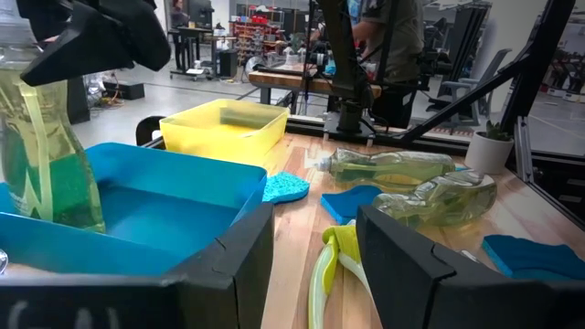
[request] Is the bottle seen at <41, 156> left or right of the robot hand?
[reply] left
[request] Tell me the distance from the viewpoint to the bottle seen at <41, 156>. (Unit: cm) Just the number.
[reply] 29
